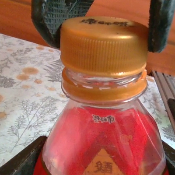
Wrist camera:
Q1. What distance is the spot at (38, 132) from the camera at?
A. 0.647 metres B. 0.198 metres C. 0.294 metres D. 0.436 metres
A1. C. 0.294 metres

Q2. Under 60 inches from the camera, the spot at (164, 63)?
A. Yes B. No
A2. A. Yes

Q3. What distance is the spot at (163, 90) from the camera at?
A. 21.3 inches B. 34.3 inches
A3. A. 21.3 inches

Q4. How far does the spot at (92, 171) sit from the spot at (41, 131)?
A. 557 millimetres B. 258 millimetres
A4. B. 258 millimetres

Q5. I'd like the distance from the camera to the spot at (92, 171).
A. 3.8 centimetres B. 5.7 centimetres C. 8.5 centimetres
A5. B. 5.7 centimetres

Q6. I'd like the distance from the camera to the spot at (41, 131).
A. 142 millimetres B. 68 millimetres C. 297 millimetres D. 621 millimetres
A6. C. 297 millimetres

